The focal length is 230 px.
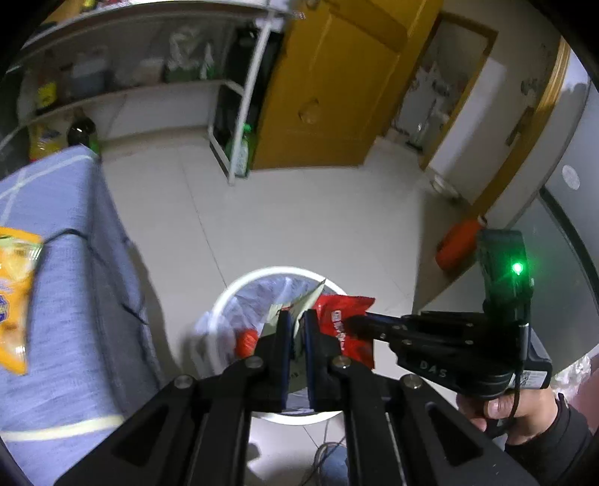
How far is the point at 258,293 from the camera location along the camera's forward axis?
37.3 cm

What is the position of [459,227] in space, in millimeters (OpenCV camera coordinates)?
(767, -134, 881)

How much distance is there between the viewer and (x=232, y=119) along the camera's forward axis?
33.05 inches

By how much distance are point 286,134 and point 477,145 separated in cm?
188.0

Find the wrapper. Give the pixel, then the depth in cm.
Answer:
[344,317], 20.5 cm

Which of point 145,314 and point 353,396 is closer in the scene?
point 353,396

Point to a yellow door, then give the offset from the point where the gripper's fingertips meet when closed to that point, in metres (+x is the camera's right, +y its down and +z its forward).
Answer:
(328, 86), offset (0.143, -0.785, 0.677)

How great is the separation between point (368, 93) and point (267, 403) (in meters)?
1.30

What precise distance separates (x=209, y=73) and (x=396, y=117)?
2.43 metres

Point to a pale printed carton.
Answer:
(295, 310)

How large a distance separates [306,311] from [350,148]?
1326 millimetres

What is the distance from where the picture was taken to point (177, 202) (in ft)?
2.48

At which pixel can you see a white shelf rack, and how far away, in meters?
(244,112), 0.665 meters

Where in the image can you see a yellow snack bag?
[14,299]

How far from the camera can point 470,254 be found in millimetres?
848

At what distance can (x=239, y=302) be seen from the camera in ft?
1.13

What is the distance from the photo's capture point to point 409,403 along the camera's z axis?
5.3 centimetres

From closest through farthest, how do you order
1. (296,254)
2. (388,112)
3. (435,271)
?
(296,254), (435,271), (388,112)

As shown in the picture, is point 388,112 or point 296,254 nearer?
point 296,254

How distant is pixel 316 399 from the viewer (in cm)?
6.4

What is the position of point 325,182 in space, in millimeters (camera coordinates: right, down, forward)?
(149, -380, 1137)

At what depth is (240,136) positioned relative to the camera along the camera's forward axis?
2.431 feet

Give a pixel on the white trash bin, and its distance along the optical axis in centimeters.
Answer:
[239,284], 33.0 centimeters
